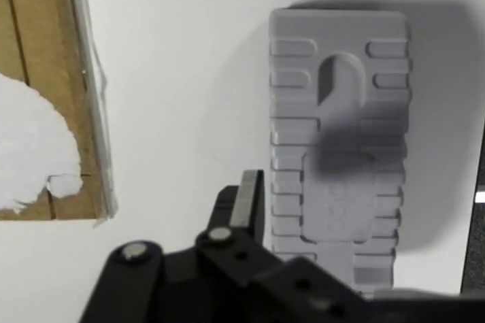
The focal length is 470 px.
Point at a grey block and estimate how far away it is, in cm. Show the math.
Position in the image: (341, 66)
Edge pixels: (271, 150), (405, 150)
Apparent size = 405 − 271 = 134 px
Actual size ≈ 5.1 cm
Depth = focal length × actual size / apparent size = 470 × 5.1 / 134 = 17.9 cm
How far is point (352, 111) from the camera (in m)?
0.174
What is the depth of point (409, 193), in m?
0.247
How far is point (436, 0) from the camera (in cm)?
21.3
